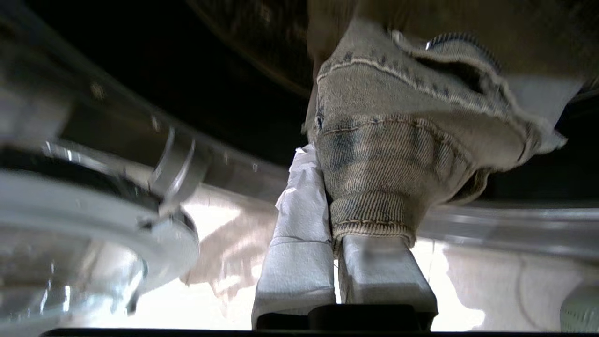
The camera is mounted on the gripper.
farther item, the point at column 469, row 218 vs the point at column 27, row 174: the point at column 469, row 218
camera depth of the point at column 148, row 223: 304 mm
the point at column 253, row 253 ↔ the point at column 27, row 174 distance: 653 mm
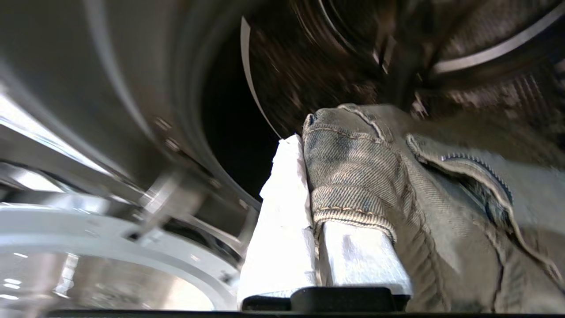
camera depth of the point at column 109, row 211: 297 mm
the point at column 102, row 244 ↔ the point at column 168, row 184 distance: 97 mm
